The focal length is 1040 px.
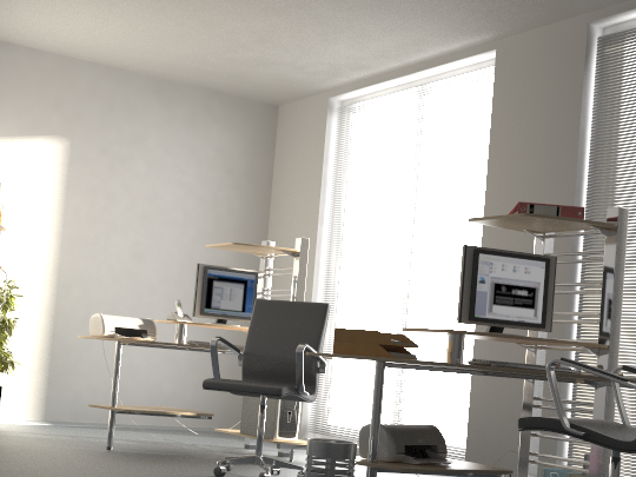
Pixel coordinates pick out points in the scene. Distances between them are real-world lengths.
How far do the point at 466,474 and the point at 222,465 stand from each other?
1980mm

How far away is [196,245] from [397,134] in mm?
2063

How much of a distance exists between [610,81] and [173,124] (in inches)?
154

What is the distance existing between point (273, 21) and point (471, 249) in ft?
9.51

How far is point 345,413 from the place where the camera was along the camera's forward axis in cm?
848

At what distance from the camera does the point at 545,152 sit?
6806mm

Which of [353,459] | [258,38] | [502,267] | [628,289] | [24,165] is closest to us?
[353,459]

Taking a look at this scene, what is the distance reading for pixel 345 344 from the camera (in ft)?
15.2

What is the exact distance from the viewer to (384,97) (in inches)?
337

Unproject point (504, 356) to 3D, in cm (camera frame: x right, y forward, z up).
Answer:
(122, 684, -77)

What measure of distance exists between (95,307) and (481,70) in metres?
3.59

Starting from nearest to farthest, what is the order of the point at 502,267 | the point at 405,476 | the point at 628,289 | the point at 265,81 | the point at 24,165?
the point at 502,267
the point at 628,289
the point at 405,476
the point at 24,165
the point at 265,81

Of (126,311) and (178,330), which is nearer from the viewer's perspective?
(178,330)

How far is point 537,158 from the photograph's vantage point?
686 centimetres

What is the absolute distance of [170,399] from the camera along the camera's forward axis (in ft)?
29.1

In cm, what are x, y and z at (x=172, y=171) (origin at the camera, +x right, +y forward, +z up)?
(-125, 900, 57)

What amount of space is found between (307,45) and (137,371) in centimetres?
306

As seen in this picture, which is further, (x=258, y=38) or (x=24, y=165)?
(x=24, y=165)

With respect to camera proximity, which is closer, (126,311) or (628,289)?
(628,289)

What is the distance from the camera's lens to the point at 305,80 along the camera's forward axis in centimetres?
872

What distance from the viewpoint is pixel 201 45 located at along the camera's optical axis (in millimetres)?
7954

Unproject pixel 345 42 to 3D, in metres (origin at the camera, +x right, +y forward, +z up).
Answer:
(0.19, 7.64, 1.40)

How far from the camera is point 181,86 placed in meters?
9.10
